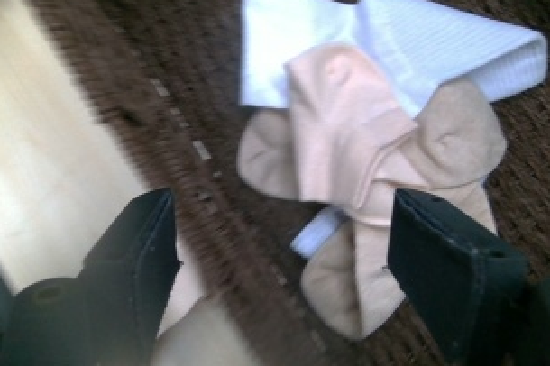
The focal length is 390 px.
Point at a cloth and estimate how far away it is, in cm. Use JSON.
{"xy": [430, 44], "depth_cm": 23.4}
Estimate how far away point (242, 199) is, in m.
0.265
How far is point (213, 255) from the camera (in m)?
0.170
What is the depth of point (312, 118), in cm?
22.1
